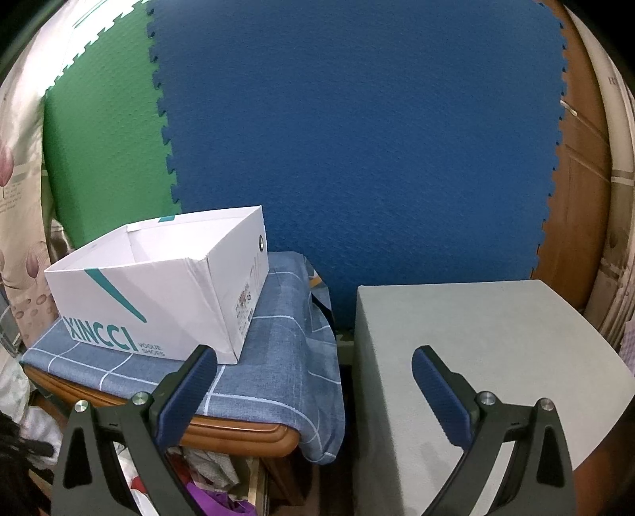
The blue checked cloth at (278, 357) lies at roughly two hundred thirty-five millimetres from the camera.
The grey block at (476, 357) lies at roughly two hundred forty-five millimetres from the camera.
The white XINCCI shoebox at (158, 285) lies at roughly one hundred eighty-one millimetres from the camera.
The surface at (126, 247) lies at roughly three hundred seventy-nine millimetres from the camera.
